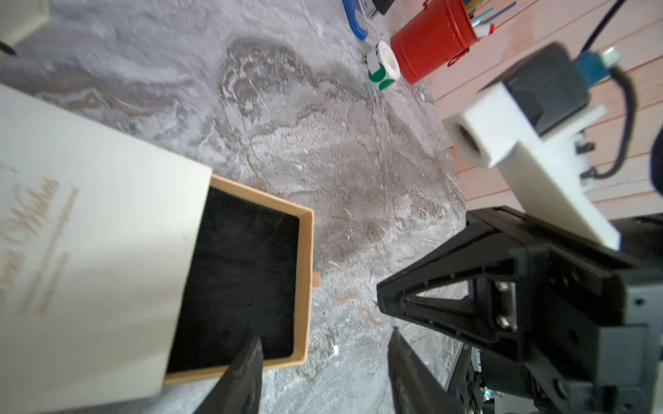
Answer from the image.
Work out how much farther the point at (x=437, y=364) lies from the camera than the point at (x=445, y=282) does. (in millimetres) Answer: roughly 159 millimeters
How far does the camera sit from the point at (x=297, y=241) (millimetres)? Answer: roughly 160 millimeters
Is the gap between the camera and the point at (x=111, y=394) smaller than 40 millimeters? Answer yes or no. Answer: no
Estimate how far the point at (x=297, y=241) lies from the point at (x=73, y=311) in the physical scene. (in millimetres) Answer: roughly 106 millimeters
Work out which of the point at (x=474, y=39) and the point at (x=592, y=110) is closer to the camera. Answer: the point at (x=592, y=110)
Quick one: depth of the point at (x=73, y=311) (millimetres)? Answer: roughly 75 millimeters
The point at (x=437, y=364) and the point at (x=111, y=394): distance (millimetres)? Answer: roughly 321 millimeters
